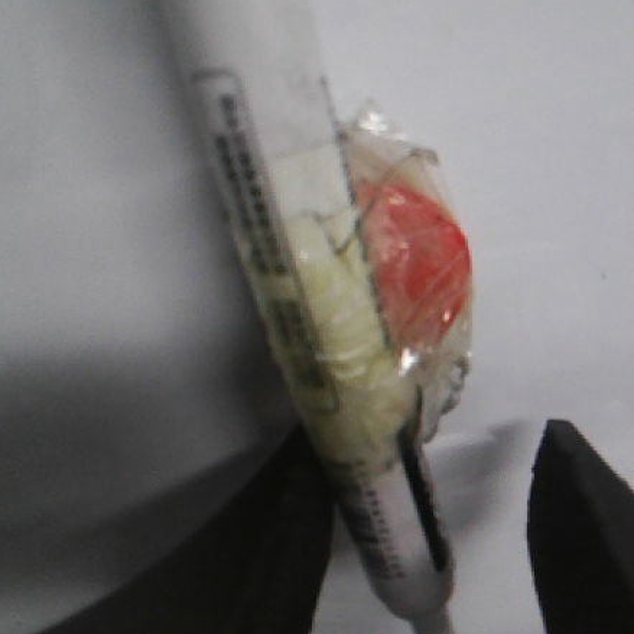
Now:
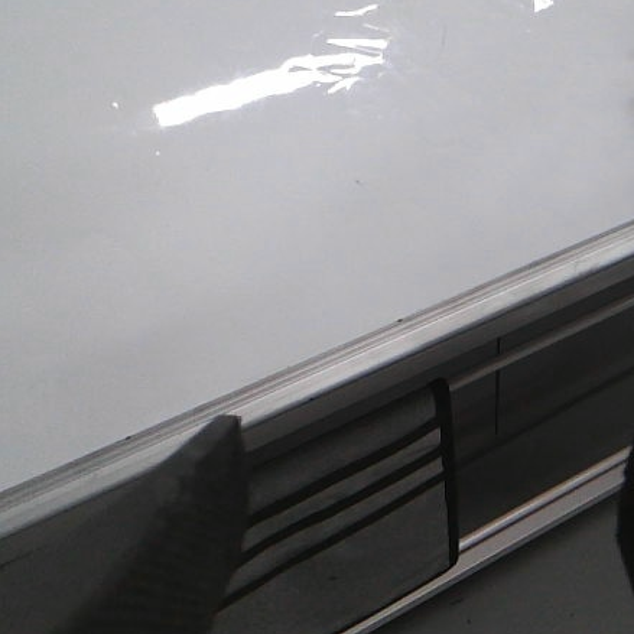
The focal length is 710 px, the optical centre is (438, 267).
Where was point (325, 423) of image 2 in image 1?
out of view
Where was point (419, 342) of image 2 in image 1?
out of view
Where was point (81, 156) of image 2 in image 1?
out of view
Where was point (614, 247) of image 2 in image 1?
out of view
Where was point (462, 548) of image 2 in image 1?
out of view
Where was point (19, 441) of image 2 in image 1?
out of view
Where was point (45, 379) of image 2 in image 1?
out of view
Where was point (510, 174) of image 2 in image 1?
out of view
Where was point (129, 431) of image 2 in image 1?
out of view
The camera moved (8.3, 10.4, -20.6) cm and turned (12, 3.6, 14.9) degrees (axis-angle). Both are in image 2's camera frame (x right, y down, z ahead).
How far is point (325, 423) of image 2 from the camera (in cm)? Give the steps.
Match in image 1: out of view, so can't triangulate
Depth by eye ≈ 43.7 cm
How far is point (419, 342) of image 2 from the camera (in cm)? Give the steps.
Match in image 1: out of view, so can't triangulate
Depth by eye ≈ 36.6 cm
